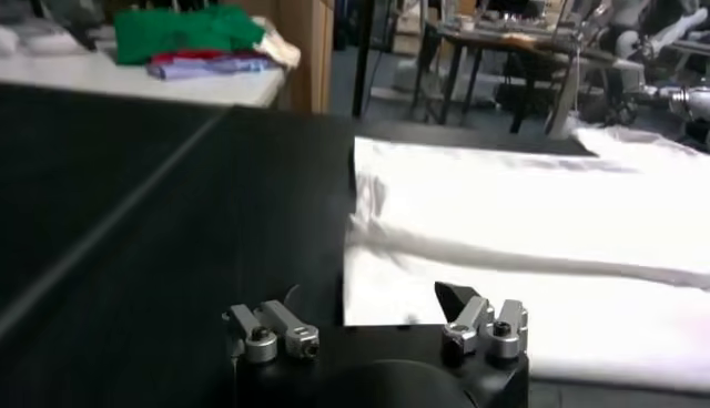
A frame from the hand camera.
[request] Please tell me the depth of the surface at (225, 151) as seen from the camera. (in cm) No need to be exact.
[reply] 43 centimeters from the camera.
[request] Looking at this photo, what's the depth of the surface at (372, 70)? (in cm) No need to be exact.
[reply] About 439 centimeters.
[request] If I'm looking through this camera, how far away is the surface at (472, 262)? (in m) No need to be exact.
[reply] I'd say 0.30 meters.
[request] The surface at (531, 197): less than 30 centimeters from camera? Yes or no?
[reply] No.
